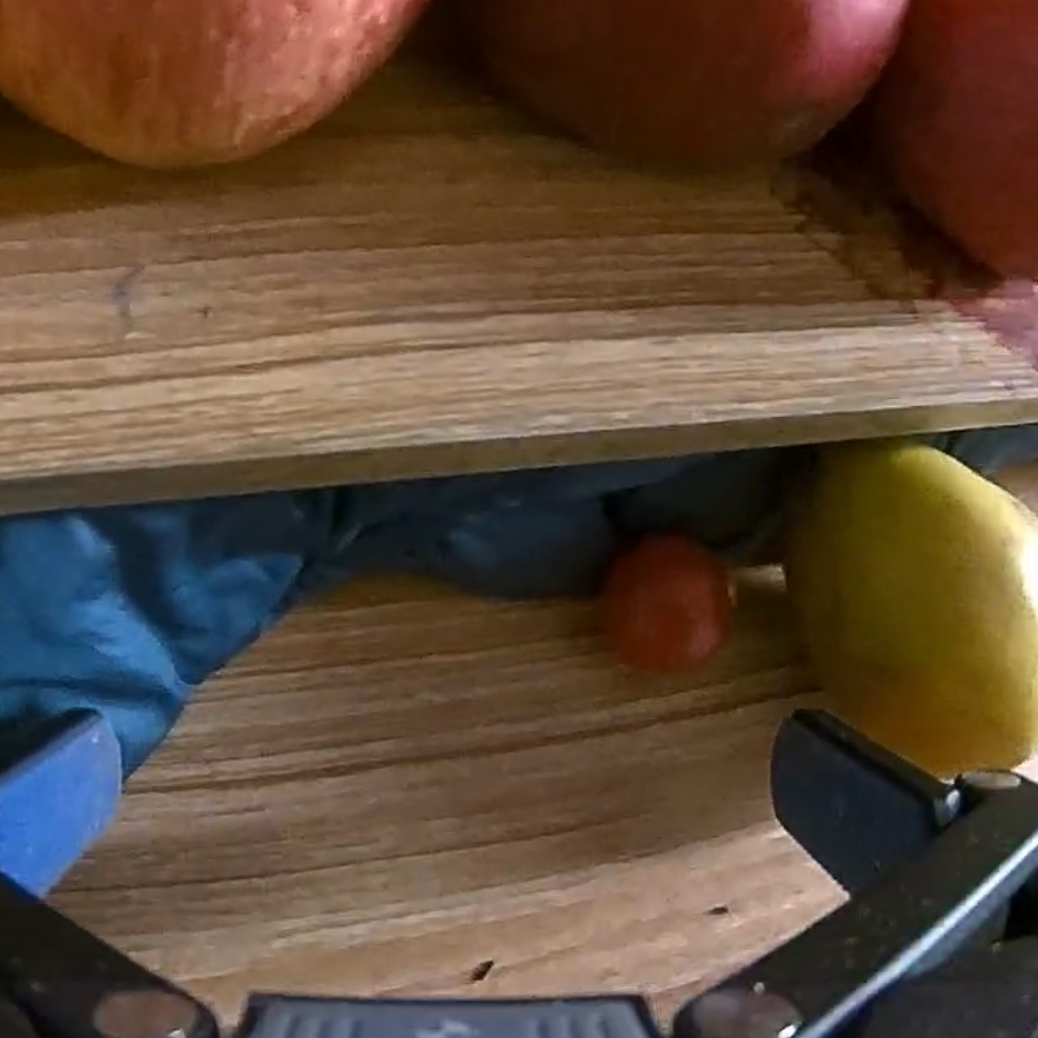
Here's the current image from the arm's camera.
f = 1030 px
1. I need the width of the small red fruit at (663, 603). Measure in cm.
about 2.5 cm
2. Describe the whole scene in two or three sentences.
A gripper with two open fingers reaches toward a wood-grain surface where a small red round item and a larger yellow fruit-like item sit near some blue fabric. Above them is a raised wooden board or shelf holding larger reddish, rounded items that are partly cut off by the top and right edges of the view.
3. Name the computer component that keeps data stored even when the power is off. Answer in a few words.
A storage drive, such as an SSD
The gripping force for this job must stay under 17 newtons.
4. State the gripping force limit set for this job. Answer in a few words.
Under 17 newtons
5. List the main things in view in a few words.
Reddish round items, wooden board, blue cloth, small red ball-like item, yellow fruit, gripper fingers
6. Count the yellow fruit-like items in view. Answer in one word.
One
